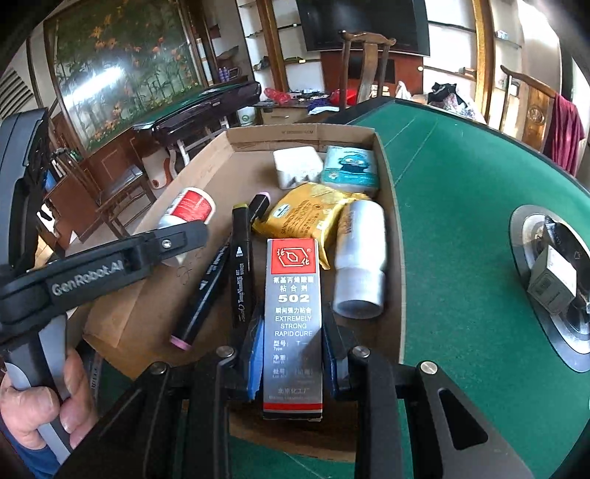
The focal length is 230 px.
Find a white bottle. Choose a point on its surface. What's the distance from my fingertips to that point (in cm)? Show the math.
Where the fingertips would meet: at (294, 312), depth: about 12.9 cm
White bottle: at (361, 247), depth: about 13.4 cm
Forward = object depth - fingertip depth = 13.4 - 12.9 = 0.5 cm
Right of the fingertips: about 4.1 cm
Down from the fingertips: about -3.8 cm
Distance = sqrt(forward^2 + right^2 + down^2) = sqrt(0.5^2 + 4.1^2 + (-3.8)^2) = 5.6 cm
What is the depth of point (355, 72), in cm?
172.0
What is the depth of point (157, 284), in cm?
17.3
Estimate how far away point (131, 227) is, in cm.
165.1
